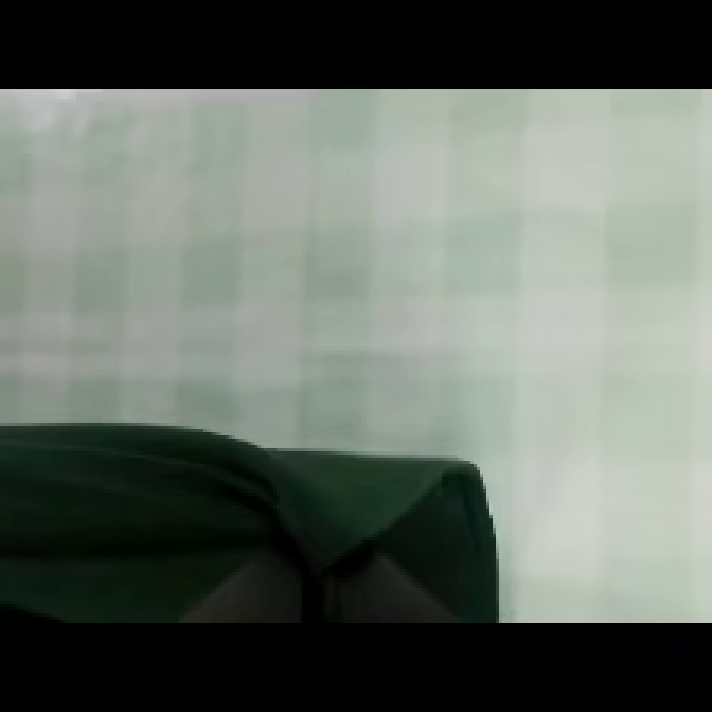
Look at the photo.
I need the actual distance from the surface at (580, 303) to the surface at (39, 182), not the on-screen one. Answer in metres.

Roughly 0.342 m.

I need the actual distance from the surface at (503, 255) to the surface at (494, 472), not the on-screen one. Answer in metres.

Roughly 0.110 m.

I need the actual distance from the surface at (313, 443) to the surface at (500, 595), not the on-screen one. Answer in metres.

Roughly 0.126 m.

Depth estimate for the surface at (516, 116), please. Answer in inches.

Roughly 14.5 in.

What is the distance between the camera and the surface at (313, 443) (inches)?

Roughly 15.9 in.

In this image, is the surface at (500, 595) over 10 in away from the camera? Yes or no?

Yes.

